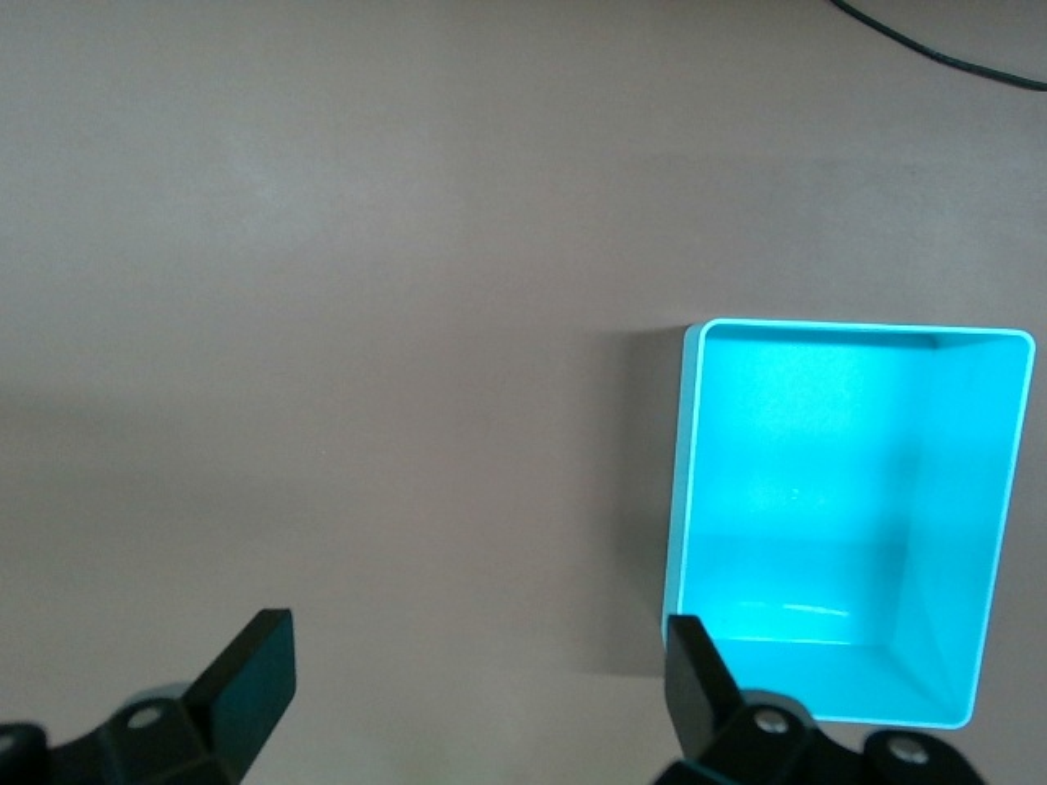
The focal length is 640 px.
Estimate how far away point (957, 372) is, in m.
0.53
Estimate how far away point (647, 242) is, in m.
0.54
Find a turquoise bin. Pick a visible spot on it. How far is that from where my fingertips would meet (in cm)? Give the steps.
Where the fingertips would meet: pixel (486, 625), depth: about 16.4 cm
Turquoise bin: pixel (848, 450), depth: about 56.1 cm
Ahead = object depth - fingertip depth = 56.1 - 16.4 = 39.7 cm
Right of the fingertips: about 29.6 cm
Down from the fingertips: about -1.0 cm
Distance = sqrt(ahead^2 + right^2 + down^2) = sqrt(39.7^2 + 29.6^2 + (-1.0)^2) = 49.5 cm
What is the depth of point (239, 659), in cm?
12.4
